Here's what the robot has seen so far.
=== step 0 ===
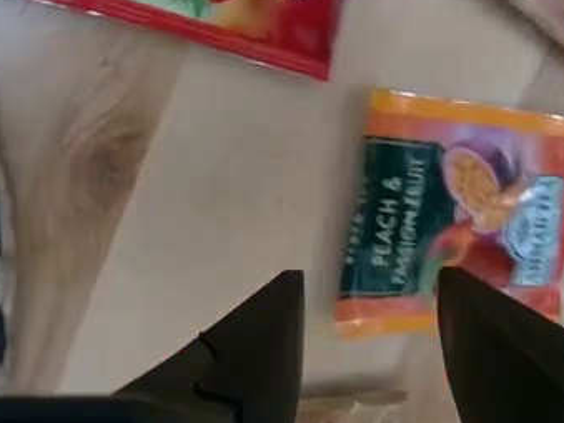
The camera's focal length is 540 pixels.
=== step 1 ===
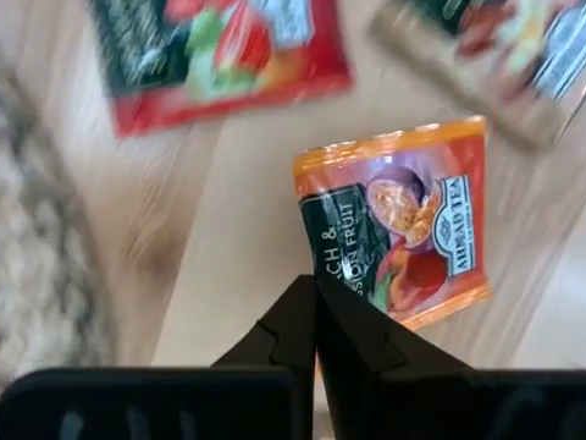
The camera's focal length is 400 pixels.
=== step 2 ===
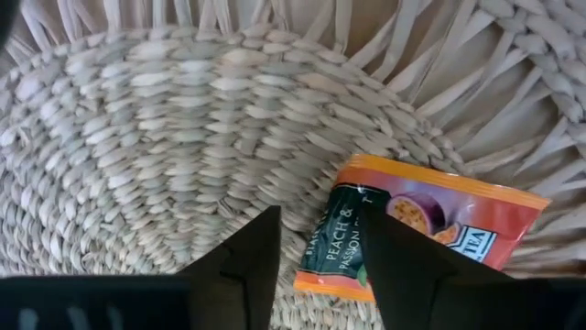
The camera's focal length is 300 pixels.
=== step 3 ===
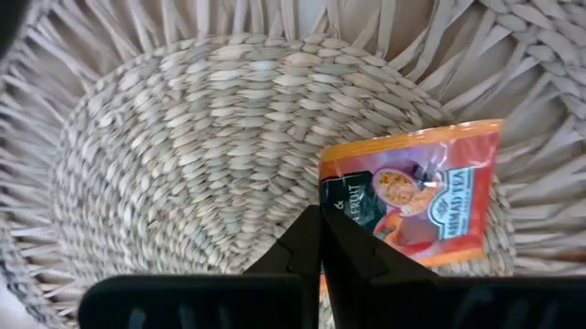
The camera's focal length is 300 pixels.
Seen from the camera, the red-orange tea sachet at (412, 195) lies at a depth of 0.117 metres.
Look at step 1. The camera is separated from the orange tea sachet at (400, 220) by 0.124 metres.
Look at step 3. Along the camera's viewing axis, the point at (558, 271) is 0.134 metres out.
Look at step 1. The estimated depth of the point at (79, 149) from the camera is 0.125 metres.
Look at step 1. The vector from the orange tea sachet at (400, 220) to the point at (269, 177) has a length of 0.045 metres.
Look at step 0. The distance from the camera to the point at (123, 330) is 0.138 metres.
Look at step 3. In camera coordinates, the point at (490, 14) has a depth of 0.100 metres.
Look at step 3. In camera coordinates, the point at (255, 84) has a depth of 0.122 metres.
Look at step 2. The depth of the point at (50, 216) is 0.126 metres.
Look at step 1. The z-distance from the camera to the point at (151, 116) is 0.123 metres.
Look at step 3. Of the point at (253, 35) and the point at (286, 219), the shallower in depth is the point at (253, 35).
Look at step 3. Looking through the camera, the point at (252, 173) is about 0.138 metres away.
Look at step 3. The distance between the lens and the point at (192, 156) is 0.139 metres.
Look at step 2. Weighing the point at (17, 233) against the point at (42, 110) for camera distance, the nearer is the point at (42, 110).
